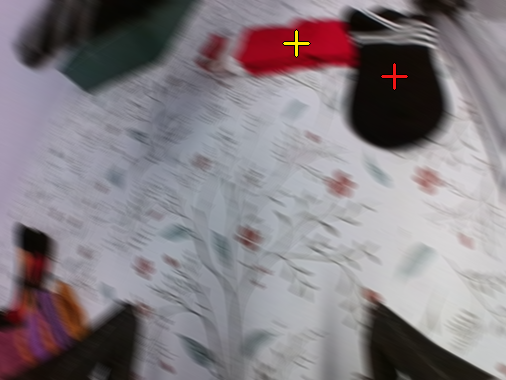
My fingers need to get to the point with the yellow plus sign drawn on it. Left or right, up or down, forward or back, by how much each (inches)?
1.8 in to the right, then 4.4 in up, then 9.2 in forward
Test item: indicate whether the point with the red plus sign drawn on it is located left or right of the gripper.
Right
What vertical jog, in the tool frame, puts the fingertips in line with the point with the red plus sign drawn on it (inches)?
3.5 in up
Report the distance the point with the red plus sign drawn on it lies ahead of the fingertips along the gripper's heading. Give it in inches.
5.9 in
